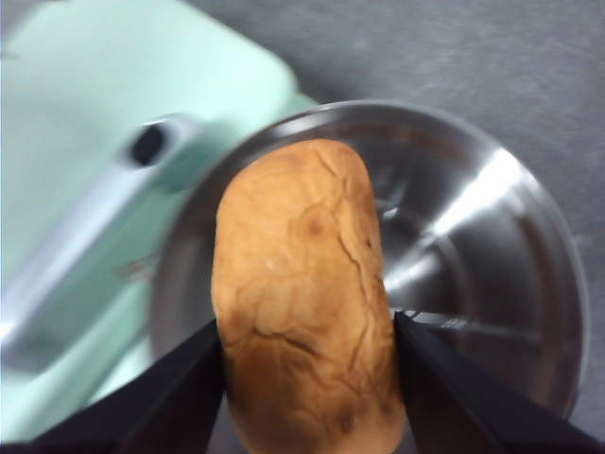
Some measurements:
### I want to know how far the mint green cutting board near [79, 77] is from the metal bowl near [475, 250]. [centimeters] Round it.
23 cm

